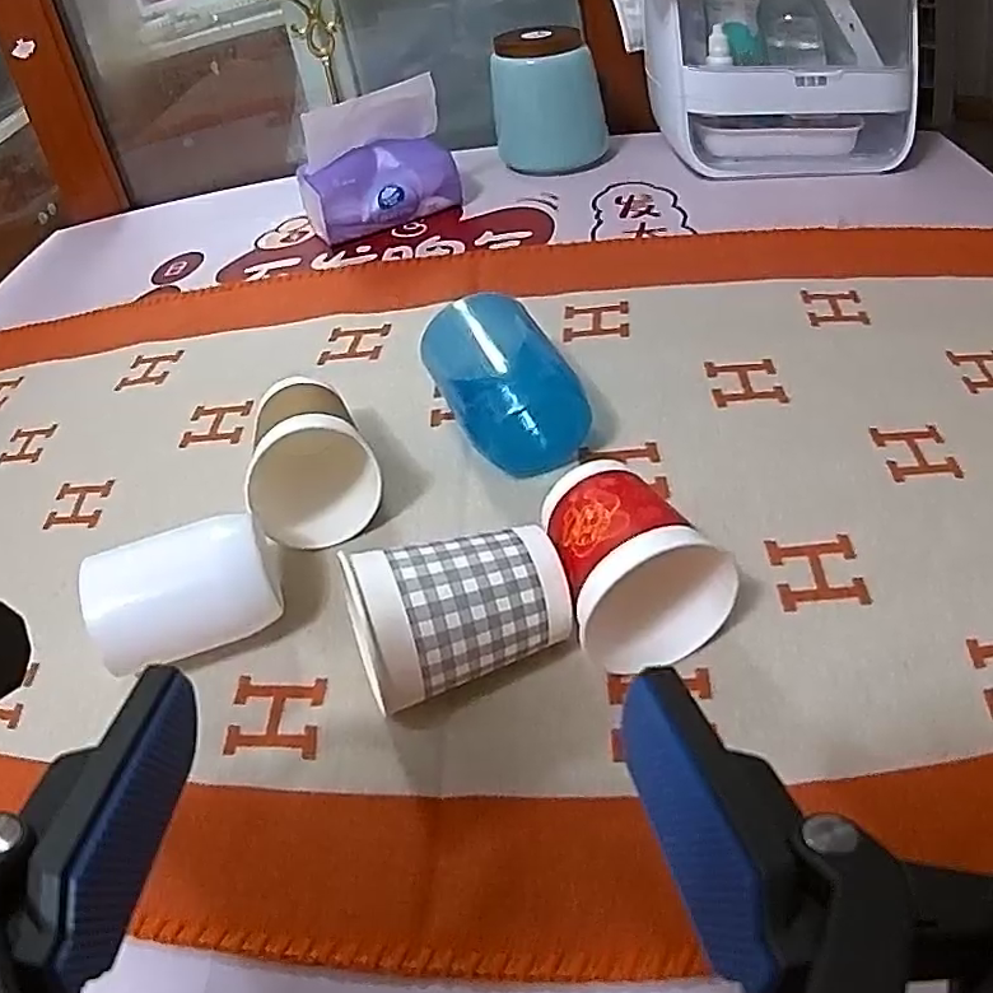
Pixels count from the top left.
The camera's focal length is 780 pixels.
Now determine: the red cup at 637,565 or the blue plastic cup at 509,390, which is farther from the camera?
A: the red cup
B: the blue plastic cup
B
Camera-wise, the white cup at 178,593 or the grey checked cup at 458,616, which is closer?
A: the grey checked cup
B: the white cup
A
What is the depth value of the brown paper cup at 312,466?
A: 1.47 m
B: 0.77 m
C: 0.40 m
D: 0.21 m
C
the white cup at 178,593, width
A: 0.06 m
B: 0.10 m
A
